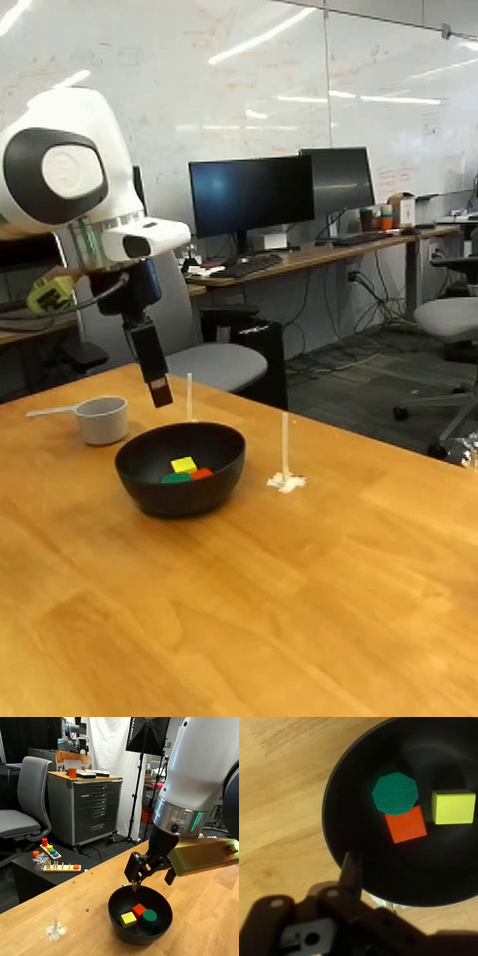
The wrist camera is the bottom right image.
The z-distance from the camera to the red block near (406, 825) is 28.4 centimetres.
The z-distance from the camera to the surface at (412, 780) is 25.4 centimetres.
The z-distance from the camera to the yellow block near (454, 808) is 27.3 centimetres.
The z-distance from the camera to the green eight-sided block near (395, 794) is 26.0 centimetres.
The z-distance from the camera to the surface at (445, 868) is 30.6 centimetres.
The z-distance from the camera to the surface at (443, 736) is 25.6 centimetres.
